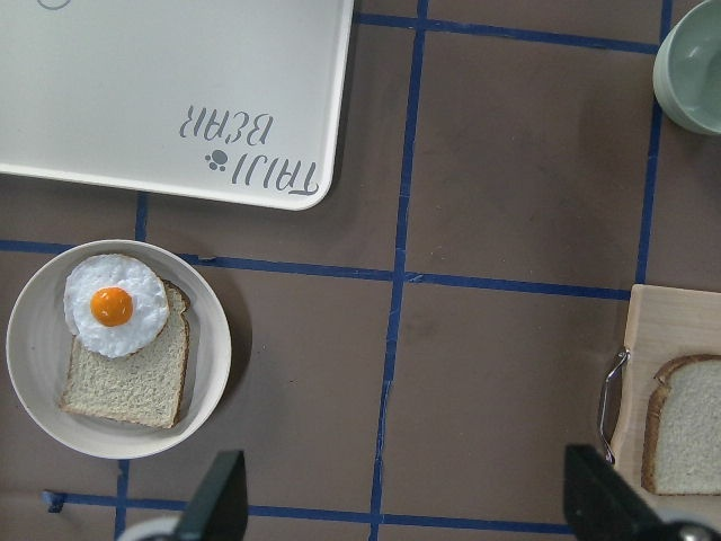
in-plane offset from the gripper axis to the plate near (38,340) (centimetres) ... left: 30.8, down: 4.1
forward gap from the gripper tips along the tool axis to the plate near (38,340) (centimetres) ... 31.3
